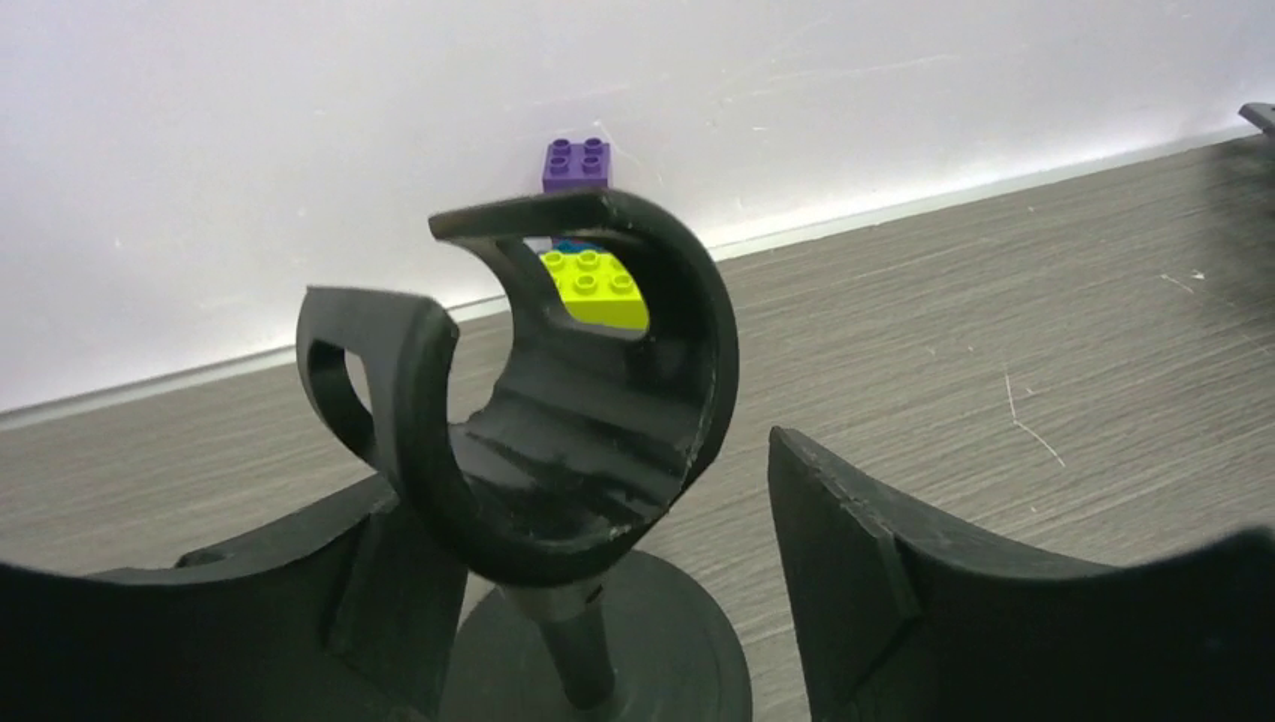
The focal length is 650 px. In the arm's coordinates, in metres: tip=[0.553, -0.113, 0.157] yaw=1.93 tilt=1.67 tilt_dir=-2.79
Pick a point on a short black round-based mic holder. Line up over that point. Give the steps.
Short black round-based mic holder: pixel (542, 482)
Spot straight below the gripper: (646, 642)
Offset right in the image: about -0.007 m
Offset up in the image: about -0.047 m (as if seen from straight overhead; perspective puts the point's pixel above the landing spot)
Image right, in the arm's axes = (cos(yaw), sin(yaw)) = (cos(1.93), sin(1.93)) = (-0.352, 0.936)
Image up, in the arm's axes = (-sin(yaw), cos(yaw)) = (-0.936, -0.352)
Move = offset right * image right + offset up * image up = -0.007 * (-0.352, 0.936) + (-0.047) * (-0.936, -0.352) = (0.046, 0.010) m
Target = tip + move = (0.553, -0.113) + (0.046, 0.010) = (0.599, -0.103) m
Length of the move = sqrt(0.046^2 + 0.010^2) = 0.047 m
Lined up before moving (within 0.02 m)? 0.047 >= 0.02, so no
